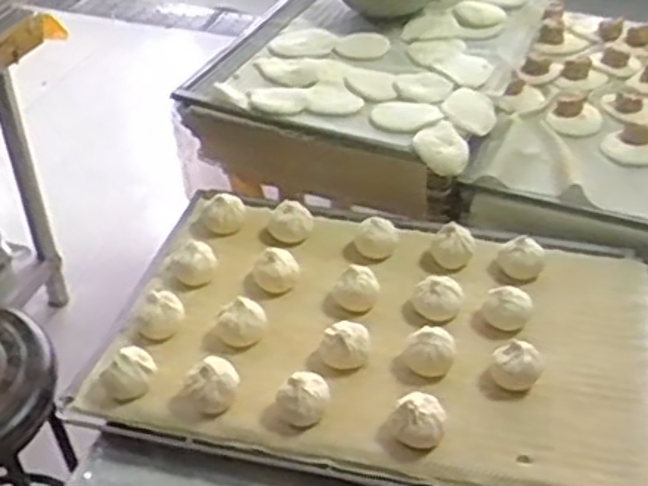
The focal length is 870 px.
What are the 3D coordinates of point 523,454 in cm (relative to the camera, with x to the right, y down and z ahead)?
(20.2, 21.4, 87.4)

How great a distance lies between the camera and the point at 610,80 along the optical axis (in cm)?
146.0

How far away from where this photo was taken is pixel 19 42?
1728 mm

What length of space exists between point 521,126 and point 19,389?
815 millimetres

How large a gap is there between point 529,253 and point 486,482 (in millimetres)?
341

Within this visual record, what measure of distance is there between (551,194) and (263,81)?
45.2cm

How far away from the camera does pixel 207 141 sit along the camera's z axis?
51.70 inches

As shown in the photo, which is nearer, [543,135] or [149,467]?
[149,467]

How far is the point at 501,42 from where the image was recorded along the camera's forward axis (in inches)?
57.98

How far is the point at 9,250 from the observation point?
7.065ft

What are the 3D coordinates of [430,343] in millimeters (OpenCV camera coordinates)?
(115, 109, 937)

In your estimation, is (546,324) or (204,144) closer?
(546,324)

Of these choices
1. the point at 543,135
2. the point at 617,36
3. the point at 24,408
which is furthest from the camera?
the point at 617,36

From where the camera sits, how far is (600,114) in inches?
53.94

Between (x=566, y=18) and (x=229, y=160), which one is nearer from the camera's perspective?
(x=229, y=160)

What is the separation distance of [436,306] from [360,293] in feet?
0.292

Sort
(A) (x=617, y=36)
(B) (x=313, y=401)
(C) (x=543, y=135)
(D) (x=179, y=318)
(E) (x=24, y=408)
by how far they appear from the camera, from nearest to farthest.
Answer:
(B) (x=313, y=401) < (D) (x=179, y=318) < (E) (x=24, y=408) < (C) (x=543, y=135) < (A) (x=617, y=36)

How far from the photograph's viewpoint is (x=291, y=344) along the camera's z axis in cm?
99.7

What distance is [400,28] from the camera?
1444 mm

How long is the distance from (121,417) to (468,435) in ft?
1.192

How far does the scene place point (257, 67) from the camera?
134.4 cm

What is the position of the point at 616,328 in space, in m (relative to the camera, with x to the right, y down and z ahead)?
(0.351, 0.103, 1.033)

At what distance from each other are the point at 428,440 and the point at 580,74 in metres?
0.848
